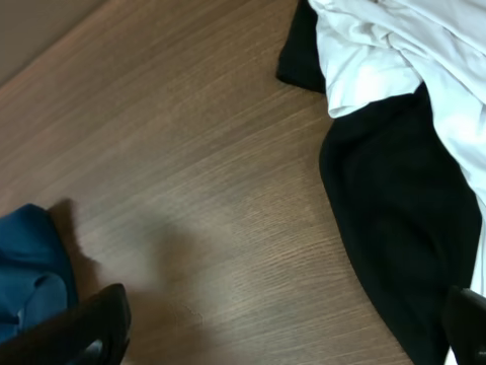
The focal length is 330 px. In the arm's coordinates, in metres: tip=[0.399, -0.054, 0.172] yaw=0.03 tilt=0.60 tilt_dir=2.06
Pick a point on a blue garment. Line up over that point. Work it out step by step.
Blue garment: at (23, 275)
Going straight down, the gripper lands at: (355, 249)
Offset right in the picture: about -0.349 m
Offset up in the picture: about -0.040 m
Picture right, in the arm's axes = (cos(yaw), sin(yaw)) = (cos(0.03), sin(0.03)) = (1.000, 0.030)
Picture up, in the arm's axes = (-sin(yaw), cos(yaw)) = (-0.030, 1.000)
Move = offset right * picture right + offset up * picture up = -0.349 * (1.000, 0.030) + (-0.040) * (-0.030, 1.000) = (-0.348, -0.050) m
Target = tip + move = (0.399, -0.054) + (-0.348, -0.050) = (0.051, -0.104) m
Distance to move = sqrt((-0.348)^2 + (-0.050)^2) = 0.352 m
Lined up to begin with (within 0.02 m)? 0.352 >= 0.02, so no
